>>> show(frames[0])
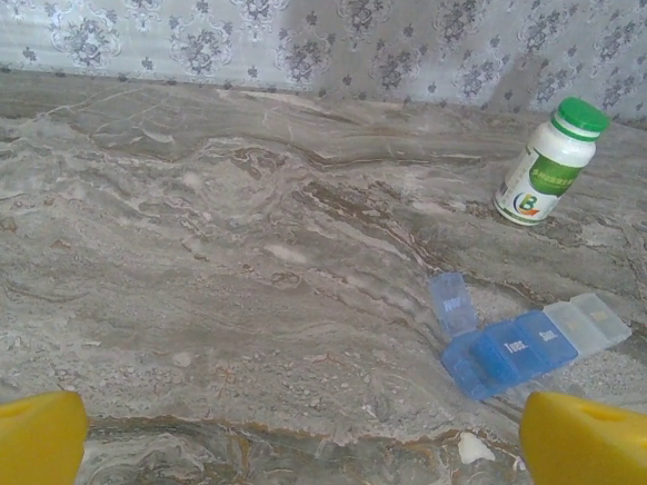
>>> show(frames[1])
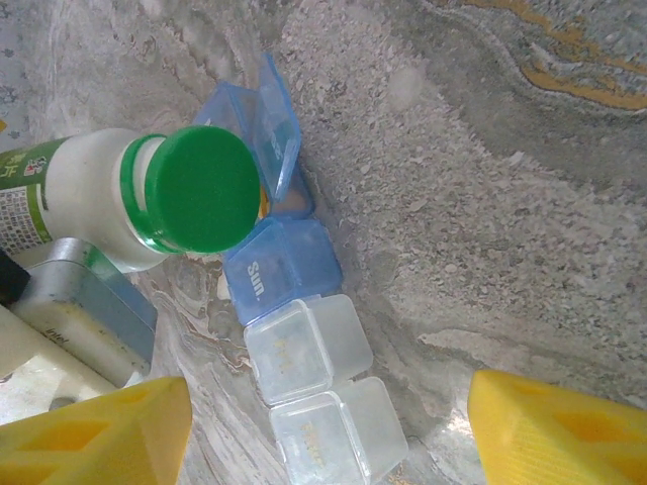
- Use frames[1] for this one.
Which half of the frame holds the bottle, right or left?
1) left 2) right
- 1) left
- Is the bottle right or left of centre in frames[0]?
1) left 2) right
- 2) right
